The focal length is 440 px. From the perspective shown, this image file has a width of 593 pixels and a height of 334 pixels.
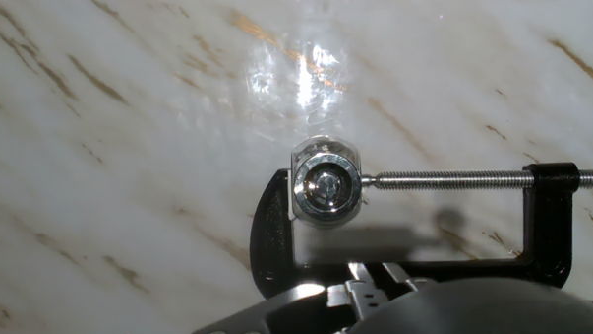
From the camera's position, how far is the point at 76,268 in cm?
43.8

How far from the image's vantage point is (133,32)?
0.425 metres

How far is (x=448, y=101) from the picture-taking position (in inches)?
16.46

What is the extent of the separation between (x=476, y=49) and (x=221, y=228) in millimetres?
293

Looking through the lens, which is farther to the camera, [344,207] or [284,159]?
[284,159]

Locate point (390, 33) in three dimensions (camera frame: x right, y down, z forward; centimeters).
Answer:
(8.8, -12.5, 41.6)

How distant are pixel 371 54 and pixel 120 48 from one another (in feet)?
0.778

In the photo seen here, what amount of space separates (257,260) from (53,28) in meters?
0.292

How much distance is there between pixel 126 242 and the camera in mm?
436

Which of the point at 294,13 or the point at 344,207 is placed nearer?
the point at 344,207

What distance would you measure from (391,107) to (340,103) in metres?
0.048

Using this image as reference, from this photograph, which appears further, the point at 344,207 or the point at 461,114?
the point at 461,114

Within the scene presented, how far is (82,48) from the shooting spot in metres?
0.427

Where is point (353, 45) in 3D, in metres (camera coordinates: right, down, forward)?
(0.054, -0.113, 0.418)

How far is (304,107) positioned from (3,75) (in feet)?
0.954

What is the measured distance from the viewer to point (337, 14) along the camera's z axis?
1.369 feet

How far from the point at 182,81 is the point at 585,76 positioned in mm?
377

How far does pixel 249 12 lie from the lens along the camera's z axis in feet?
1.378

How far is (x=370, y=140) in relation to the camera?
1.386 ft

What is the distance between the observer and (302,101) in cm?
42.3

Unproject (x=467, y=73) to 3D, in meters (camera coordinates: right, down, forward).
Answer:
(0.160, -0.087, 0.416)
